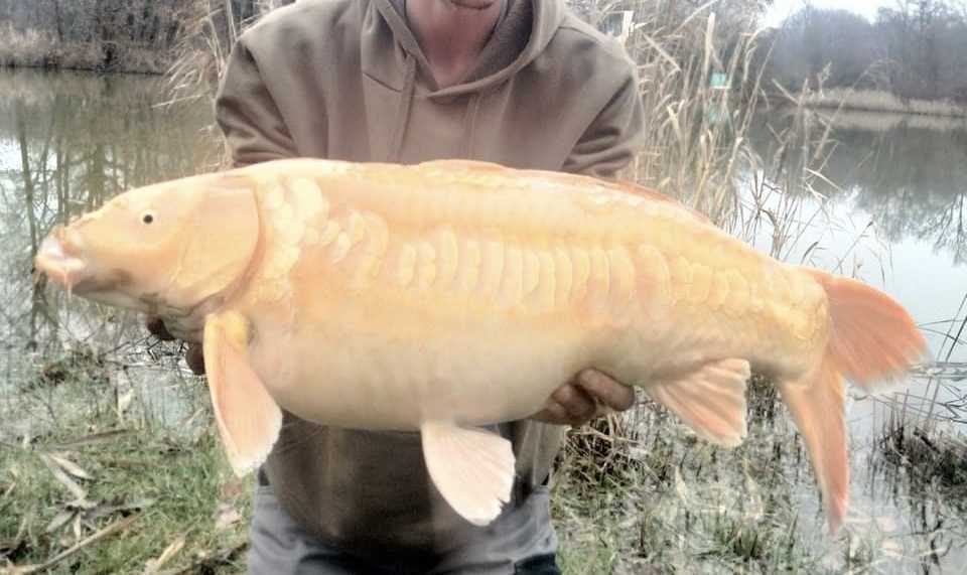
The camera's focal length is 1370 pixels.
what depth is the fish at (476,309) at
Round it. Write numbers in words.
Four feet
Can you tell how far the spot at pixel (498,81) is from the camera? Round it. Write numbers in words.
Five feet
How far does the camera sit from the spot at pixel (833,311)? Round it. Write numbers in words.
Five feet
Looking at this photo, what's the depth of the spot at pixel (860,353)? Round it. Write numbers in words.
Five feet
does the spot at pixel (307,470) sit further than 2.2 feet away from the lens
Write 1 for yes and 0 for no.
1
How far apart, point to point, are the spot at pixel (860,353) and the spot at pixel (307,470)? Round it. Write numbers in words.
Two feet
